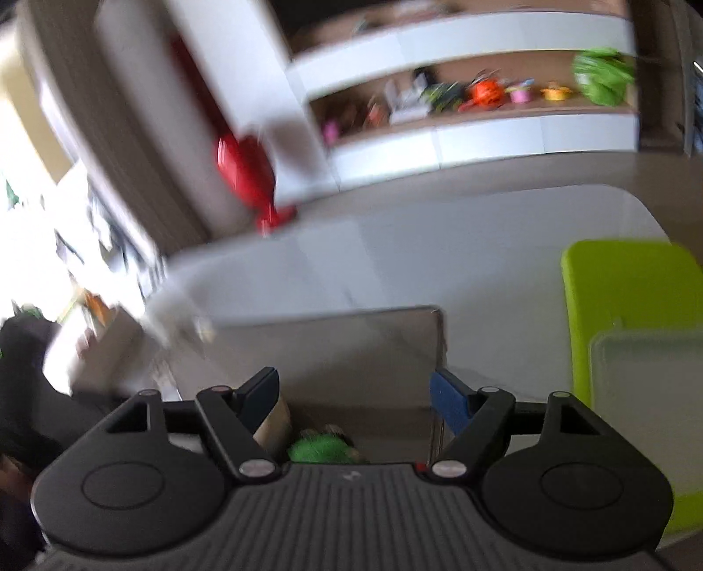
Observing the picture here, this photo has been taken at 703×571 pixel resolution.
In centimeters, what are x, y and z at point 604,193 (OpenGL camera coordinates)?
(51.6, 24.2, -51.5)

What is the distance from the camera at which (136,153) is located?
61.67 inches

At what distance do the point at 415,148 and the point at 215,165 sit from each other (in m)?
1.333

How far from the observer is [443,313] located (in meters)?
0.478

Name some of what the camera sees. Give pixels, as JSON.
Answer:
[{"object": "green doll", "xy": [321, 448]}, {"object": "bin", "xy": [334, 352]}]

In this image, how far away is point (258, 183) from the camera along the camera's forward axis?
1681mm

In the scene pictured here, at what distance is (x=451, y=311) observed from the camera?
1.563ft

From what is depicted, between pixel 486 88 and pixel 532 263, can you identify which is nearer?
pixel 532 263

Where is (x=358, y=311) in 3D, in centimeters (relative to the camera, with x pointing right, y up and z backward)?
(0.0, -0.4, -54.3)

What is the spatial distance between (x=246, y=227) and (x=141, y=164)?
3.035 ft

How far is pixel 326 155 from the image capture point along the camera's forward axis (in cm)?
189.8

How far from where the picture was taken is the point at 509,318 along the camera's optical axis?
42.5 cm

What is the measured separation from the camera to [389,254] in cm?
62.1

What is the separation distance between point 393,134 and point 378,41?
58.3 cm

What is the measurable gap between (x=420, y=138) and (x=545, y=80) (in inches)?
37.58

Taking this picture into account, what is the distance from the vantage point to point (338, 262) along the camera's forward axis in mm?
658

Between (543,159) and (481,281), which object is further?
(543,159)

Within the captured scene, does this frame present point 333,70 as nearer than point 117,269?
Yes
